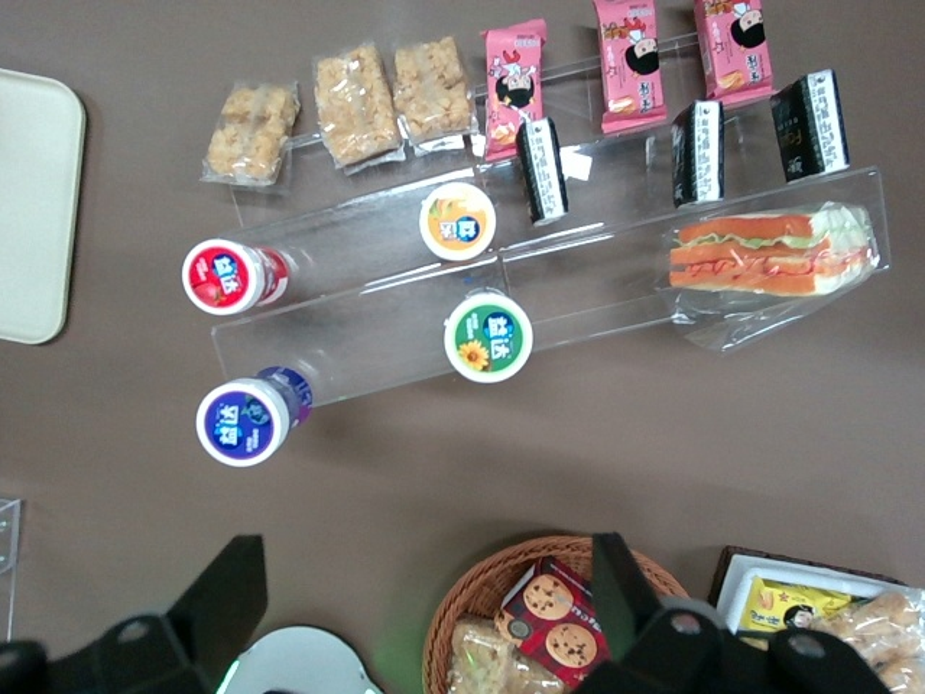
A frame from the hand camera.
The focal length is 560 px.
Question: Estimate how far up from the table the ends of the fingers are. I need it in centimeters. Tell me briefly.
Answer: The tool tip's height over the table is 42.7 centimetres.

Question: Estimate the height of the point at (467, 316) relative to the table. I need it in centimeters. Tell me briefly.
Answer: The point at (467, 316) is 23.2 centimetres above the table.

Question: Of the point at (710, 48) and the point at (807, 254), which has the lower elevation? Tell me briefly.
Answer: Of the point at (710, 48) and the point at (807, 254), the point at (710, 48) is lower.

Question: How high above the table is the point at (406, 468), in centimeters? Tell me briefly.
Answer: Relative to the table, the height of the point at (406, 468) is 0.0 centimetres.

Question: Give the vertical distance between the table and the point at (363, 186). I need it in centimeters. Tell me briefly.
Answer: The point at (363, 186) is 0.0 centimetres above the table.

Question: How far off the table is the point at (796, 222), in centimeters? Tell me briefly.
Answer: The point at (796, 222) is 24.6 centimetres above the table.

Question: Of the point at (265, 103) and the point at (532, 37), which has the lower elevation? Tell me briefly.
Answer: Of the point at (265, 103) and the point at (532, 37), the point at (265, 103) is lower.

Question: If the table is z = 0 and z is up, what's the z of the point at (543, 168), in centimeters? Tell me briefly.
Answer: Measured up from the table, the point at (543, 168) is at 14.3 centimetres.

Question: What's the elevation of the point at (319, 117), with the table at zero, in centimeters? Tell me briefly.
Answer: Relative to the table, the height of the point at (319, 117) is 2.9 centimetres.

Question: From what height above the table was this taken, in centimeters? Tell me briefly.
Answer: The camera is 57.4 centimetres above the table.

